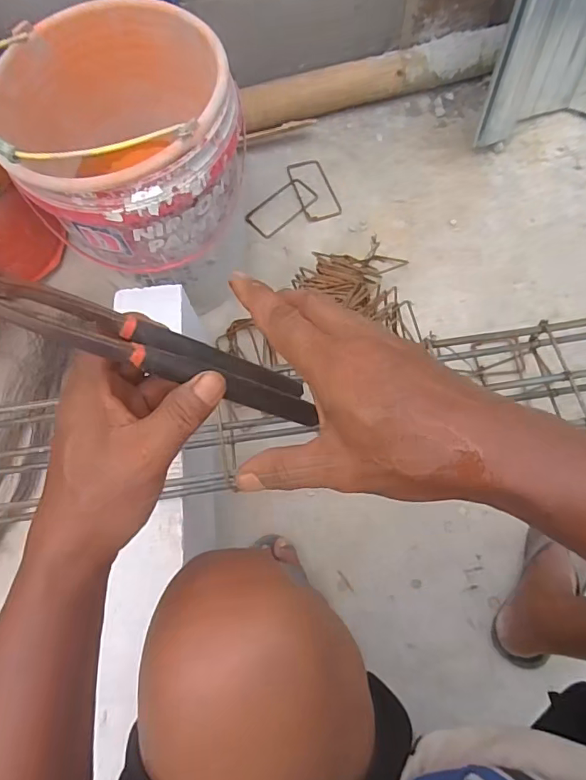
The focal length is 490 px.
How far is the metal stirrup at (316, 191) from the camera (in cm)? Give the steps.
Edges: (301, 161), (326, 220)
True span ≈ 13.6 cm
Span in the image = √((326 − 301)² + (220 − 161)²) = 64 px
Depth = focal length × true span ÷ span in the image = 490 × 13.6 ÷ 64 = 104.1 cm
